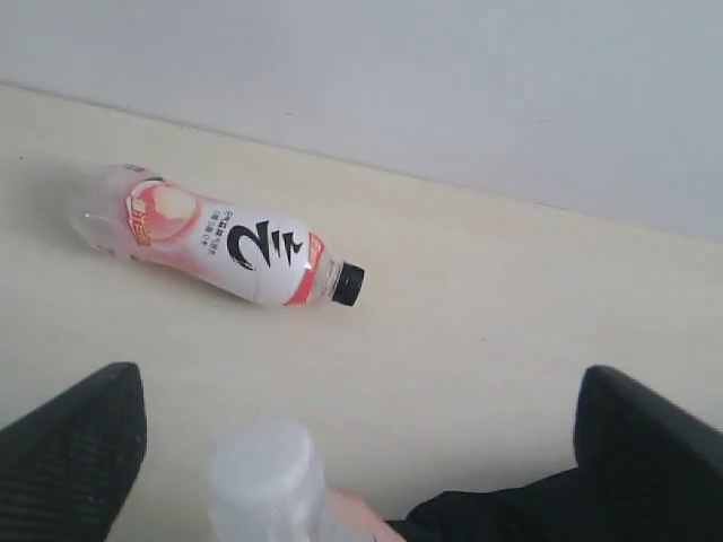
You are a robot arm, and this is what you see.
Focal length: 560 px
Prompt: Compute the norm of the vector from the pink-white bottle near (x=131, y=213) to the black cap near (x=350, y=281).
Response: approx. 15.8 centimeters

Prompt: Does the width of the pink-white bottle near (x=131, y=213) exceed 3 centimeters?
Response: yes

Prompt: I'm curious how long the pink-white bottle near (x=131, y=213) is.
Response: approx. 21.0 centimeters

